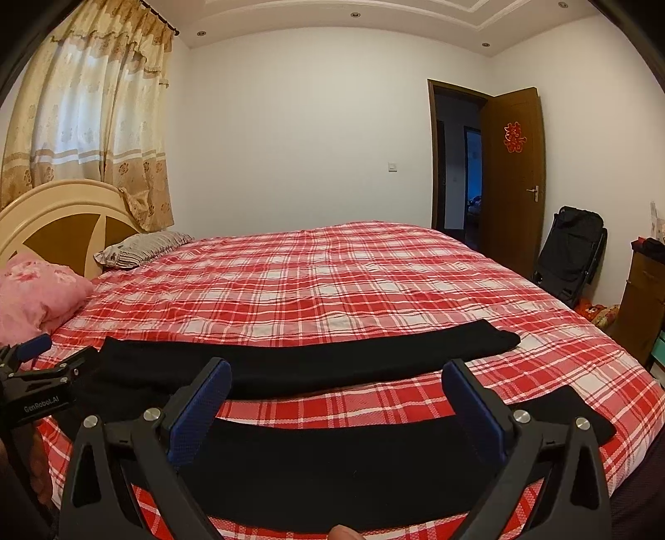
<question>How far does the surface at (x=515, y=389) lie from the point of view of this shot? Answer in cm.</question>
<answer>It's roughly 24.7 centimetres from the lens.</answer>
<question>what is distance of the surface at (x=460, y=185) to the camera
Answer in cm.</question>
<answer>Around 339.2 centimetres.</answer>
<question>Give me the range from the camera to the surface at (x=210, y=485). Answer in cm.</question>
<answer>I'd estimate 17.3 centimetres.</answer>
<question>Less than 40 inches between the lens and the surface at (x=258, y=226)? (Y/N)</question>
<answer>N</answer>
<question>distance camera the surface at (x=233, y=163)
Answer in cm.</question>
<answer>Estimated at 180.1 centimetres.</answer>
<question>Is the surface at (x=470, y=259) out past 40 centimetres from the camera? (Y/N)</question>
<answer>Y</answer>
